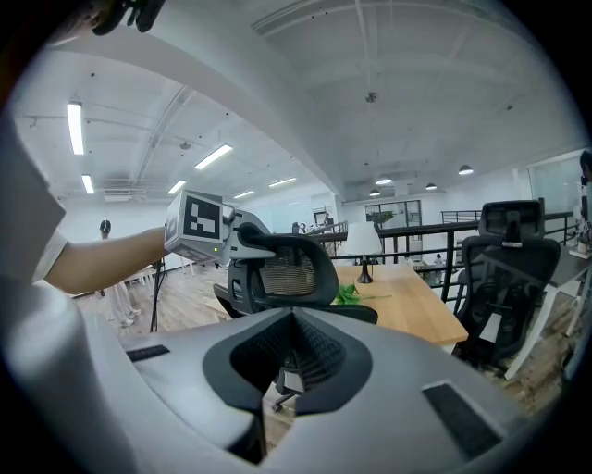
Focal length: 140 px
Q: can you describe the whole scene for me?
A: this is a white, open office space with strip lights on the ceiling and black railings further back. a light wood-topped table holds a lamp and something green and leafy, with black mesh office chairs nearby. a grey and black gripper fills the bottom of the view, and an arm on the left reaches to another device with a black and white square marker on it.
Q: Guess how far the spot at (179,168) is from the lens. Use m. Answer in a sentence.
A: The camera is separated from the spot at (179,168) by 3.39 metres.
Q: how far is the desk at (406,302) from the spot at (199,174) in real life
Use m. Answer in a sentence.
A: The distance from the spot at (199,174) to the desk at (406,302) is 5.80 metres.
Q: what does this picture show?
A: it's a fisheye view from a gripper in a bright office, with someone's arm reaching toward a second gripper device near a desk and some black chairs.
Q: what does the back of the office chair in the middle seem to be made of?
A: it looks like black mesh in a plastic frame.
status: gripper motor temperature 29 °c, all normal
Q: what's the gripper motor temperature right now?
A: it's 29 °c.
